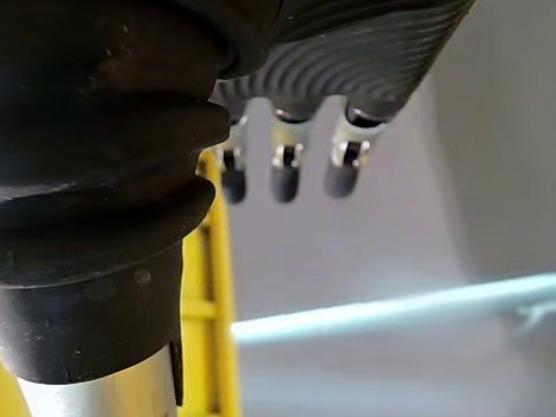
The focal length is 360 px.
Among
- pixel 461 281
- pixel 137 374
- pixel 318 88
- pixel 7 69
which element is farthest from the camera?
pixel 461 281

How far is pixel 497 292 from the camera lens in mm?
756

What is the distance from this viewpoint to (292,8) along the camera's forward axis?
72 mm

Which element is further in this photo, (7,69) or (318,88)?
(318,88)

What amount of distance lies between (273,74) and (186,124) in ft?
0.153

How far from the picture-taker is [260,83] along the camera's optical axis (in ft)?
0.335

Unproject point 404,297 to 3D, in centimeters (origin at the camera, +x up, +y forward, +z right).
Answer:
(-20.3, 83.6, 28.4)

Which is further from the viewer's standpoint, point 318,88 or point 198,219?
point 318,88

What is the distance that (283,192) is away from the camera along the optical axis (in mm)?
191

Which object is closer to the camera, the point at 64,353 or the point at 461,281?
the point at 64,353

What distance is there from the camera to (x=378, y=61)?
9.5 centimetres

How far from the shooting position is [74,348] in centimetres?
5.9

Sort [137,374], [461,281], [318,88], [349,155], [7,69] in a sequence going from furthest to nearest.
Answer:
[461,281], [349,155], [318,88], [137,374], [7,69]

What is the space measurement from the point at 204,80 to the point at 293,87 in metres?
0.046

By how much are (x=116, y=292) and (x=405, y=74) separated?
0.090 m

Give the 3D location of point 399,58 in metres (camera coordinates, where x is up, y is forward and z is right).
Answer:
(0.036, 0.095, 0.029)

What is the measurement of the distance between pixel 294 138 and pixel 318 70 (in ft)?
0.220

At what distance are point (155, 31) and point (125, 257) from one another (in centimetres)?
3.4

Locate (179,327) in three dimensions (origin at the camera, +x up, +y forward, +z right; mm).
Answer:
(-26, 75, -22)

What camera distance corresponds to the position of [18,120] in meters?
0.046

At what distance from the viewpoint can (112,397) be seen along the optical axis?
0.064m

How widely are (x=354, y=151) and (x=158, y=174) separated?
110 mm

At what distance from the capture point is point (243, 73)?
0.074 m
